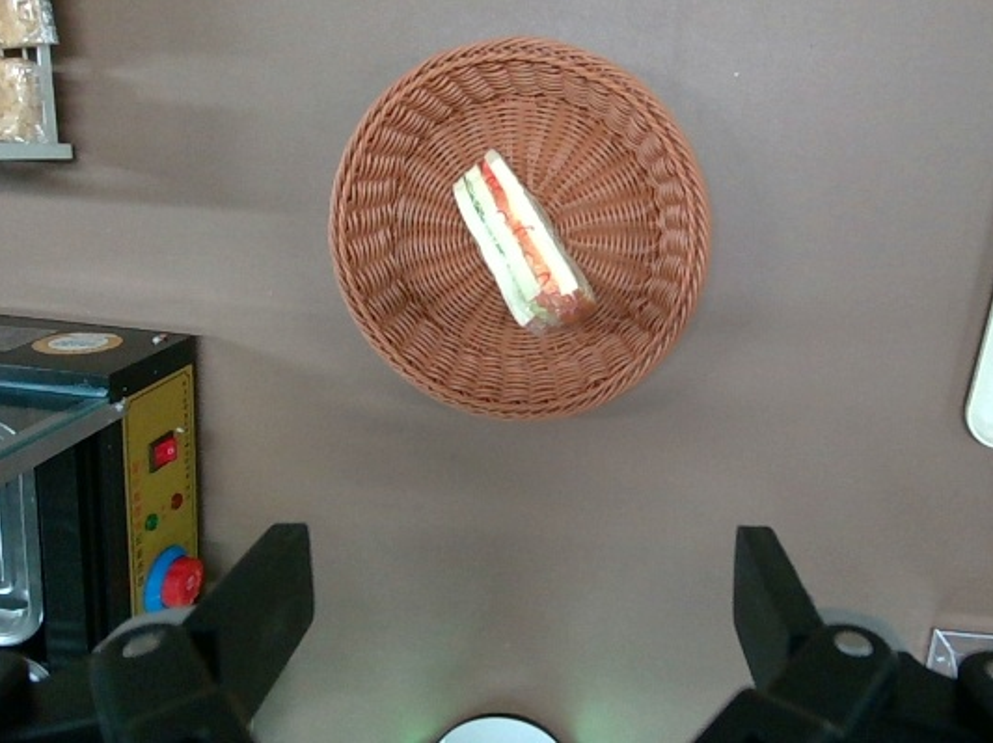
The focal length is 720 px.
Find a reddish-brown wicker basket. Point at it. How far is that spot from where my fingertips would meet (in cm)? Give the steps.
Where the fingertips would meet: pixel (529, 537), depth ≈ 16.3 cm
Reddish-brown wicker basket: pixel (597, 148), depth ≈ 58.1 cm
Forward = object depth - fingertip depth = 58.1 - 16.3 = 41.8 cm
Right of the fingertips ≈ 2.4 cm
Down from the fingertips ≈ -17.9 cm
Distance = sqrt(forward^2 + right^2 + down^2) = sqrt(41.8^2 + 2.4^2 + (-17.9)^2) = 45.5 cm
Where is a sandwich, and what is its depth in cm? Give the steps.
Pixel: (546, 291)
Edges: (487, 263), (551, 225)
Size in pixels = sqrt((551 - 487)^2 + (263 - 225)^2) = 74 px
Actual size ≈ 5.4 cm
Depth = focal length * actual size / size in pixels = 720 * 5.4 / 74 = 52.5 cm
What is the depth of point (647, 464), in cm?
65.1
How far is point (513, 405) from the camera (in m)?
0.587
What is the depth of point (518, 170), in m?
0.579
